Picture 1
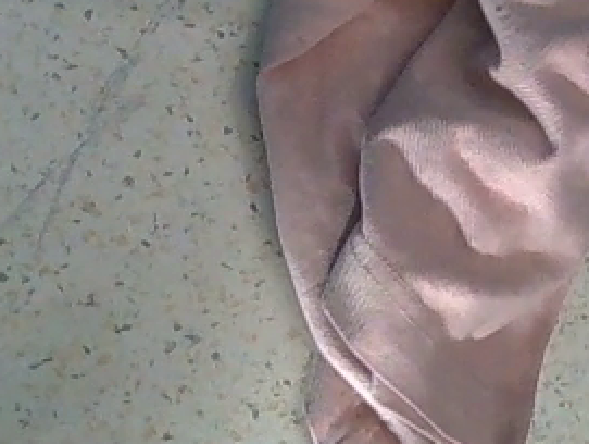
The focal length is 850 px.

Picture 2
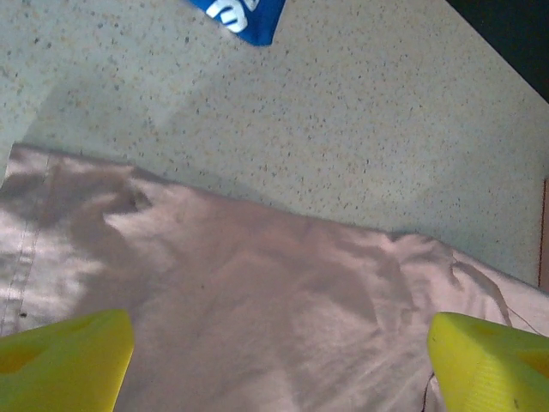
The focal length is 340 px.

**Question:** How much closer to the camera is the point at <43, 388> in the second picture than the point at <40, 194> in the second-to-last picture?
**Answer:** 194 mm

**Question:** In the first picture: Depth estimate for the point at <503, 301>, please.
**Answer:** 280 mm

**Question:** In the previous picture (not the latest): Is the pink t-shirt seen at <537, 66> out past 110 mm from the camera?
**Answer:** yep

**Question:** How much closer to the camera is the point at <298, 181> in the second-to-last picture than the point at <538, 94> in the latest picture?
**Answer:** 296 mm

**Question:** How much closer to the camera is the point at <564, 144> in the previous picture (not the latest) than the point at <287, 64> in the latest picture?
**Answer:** 51 mm

